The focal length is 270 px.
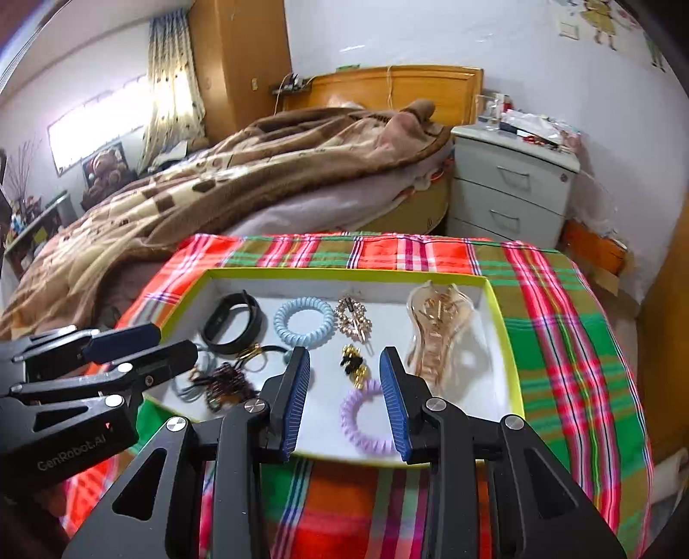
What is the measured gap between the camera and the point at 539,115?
0.694m

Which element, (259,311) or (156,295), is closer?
(259,311)

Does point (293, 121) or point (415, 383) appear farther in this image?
point (293, 121)

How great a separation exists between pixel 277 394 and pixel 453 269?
0.233 m

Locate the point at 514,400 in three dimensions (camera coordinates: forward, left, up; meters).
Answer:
(0.129, -0.106, -0.070)

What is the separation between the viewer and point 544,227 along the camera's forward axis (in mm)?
597

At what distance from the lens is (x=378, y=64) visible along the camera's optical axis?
3.506 feet

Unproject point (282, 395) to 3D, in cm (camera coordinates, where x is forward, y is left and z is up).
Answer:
(8.4, 2.1, -3.7)

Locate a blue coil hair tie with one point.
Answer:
(304,320)

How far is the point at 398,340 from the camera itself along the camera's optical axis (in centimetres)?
20.6

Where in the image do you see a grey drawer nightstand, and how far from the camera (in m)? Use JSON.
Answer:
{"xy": [508, 189], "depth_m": 0.627}

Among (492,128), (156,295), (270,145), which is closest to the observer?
(156,295)

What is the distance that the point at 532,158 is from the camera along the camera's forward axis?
521 millimetres

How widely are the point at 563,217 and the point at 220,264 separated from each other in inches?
32.66

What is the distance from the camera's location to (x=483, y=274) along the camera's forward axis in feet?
0.834

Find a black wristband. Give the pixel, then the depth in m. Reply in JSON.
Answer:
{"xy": [233, 320], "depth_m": 0.238}

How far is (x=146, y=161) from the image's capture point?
159.0 centimetres

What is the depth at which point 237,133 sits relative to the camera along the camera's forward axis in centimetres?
109.0

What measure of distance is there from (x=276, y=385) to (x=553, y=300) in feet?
0.902

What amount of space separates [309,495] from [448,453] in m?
0.119

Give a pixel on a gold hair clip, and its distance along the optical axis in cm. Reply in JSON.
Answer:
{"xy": [354, 320], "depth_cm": 22.3}

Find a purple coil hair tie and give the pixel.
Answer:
(366,419)
